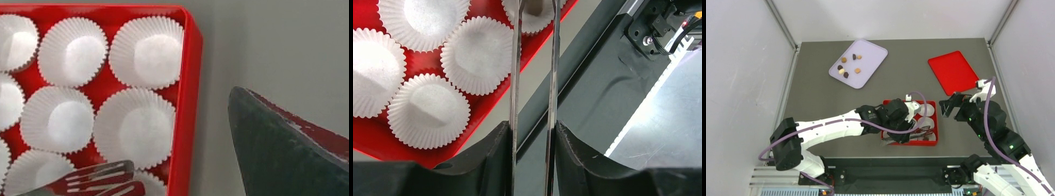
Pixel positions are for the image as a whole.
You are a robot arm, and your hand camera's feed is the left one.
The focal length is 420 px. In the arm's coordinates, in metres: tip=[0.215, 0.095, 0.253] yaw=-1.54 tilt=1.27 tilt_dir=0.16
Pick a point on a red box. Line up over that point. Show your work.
Red box: pixel (191, 99)
Where the gripper would land: (206, 157)
Error right in the image ≈ -0.007 m
Error up in the image ≈ 0.047 m
Image right, in the arm's axes = (cos(yaw), sin(yaw)) = (cos(-1.54), sin(-1.54)) = (0.031, -1.000)
Image up, in the arm's axes = (-sin(yaw), cos(yaw)) = (1.000, 0.031)
Move = error right * image right + error up * image up = -0.007 * (0.031, -1.000) + 0.047 * (1.000, 0.031) = (0.047, 0.008) m
New position = tip + move = (0.215, 0.095) + (0.047, 0.008) = (0.262, 0.103) m
Distance to move = sqrt(0.047^2 + 0.008^2) = 0.048 m
Lined up already (within 0.02 m)? 0.048 >= 0.02, so no
